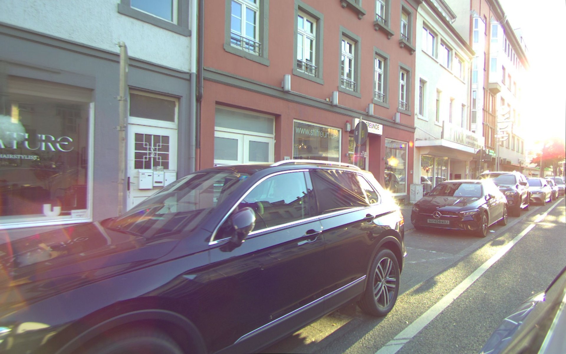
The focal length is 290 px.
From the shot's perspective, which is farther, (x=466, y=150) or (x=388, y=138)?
(x=466, y=150)

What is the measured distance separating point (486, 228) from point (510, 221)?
11.0 ft

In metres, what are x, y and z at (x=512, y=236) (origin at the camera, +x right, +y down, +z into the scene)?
(5.91, 1.52, 7.41)

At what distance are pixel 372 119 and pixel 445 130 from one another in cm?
503

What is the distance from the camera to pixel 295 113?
28.9ft

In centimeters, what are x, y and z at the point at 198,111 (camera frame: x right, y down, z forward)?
(-183, -134, 660)

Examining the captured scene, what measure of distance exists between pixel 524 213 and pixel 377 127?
6.94m

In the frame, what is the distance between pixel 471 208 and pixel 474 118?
17.7 metres

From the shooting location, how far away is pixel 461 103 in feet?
64.6

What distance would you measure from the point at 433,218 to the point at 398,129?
21.6 ft

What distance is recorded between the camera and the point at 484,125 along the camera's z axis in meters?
24.3

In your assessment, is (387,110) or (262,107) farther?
(387,110)

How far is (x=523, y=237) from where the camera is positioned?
7303mm

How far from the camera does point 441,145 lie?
50.6 ft

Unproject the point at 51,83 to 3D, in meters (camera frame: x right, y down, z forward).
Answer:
(-3.83, -1.46, 4.92)

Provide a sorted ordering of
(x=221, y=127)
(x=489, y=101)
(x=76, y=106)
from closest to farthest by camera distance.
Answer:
(x=76, y=106)
(x=221, y=127)
(x=489, y=101)

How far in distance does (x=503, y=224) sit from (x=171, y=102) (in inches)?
415

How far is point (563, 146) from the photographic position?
78.6ft

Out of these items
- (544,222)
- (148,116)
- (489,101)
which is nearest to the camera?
(148,116)

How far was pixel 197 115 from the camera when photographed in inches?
261

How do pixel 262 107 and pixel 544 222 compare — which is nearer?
pixel 262 107

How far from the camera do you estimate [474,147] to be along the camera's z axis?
1742 cm

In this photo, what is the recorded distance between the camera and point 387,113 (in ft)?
41.8
